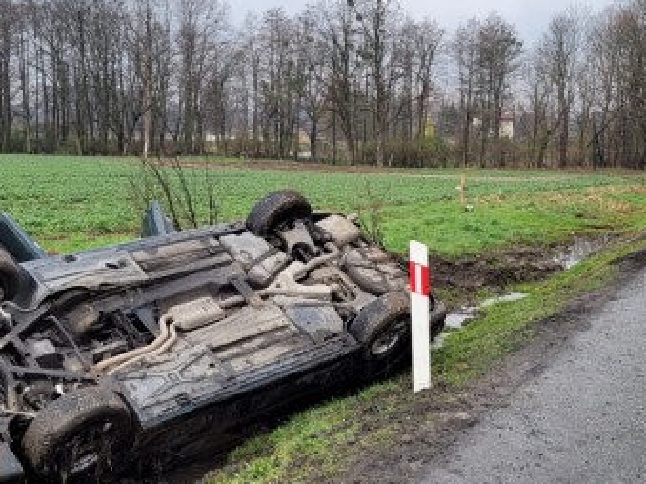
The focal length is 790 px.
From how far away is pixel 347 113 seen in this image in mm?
56773

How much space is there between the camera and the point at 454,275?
11.6m

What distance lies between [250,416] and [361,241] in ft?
8.53

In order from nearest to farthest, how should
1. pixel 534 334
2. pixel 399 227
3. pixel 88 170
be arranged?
pixel 534 334 < pixel 399 227 < pixel 88 170

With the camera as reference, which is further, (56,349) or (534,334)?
(534,334)

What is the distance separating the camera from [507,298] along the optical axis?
34.0 feet

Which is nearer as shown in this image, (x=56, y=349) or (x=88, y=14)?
(x=56, y=349)

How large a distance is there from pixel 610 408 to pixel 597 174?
5077cm

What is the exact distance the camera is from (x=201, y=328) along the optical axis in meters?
5.64

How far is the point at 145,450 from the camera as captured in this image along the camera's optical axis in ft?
15.4

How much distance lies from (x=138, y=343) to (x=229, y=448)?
992 mm

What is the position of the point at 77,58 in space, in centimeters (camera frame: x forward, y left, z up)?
(6769, 2048, 1536)

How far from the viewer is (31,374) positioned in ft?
16.3

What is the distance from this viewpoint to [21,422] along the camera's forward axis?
458 cm

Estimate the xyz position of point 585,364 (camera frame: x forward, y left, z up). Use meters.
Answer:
(5.41, -1.85, -0.86)

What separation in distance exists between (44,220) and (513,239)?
10065 mm

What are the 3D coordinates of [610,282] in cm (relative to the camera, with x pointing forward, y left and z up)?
(898, -335, -47)

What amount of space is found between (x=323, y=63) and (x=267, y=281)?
53614 millimetres

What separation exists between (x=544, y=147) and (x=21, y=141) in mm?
41913

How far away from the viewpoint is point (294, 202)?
733 centimetres

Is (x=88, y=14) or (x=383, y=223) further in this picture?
(x=88, y=14)

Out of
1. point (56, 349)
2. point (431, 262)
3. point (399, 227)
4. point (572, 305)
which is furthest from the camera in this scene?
point (399, 227)

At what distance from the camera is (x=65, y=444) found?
424 centimetres
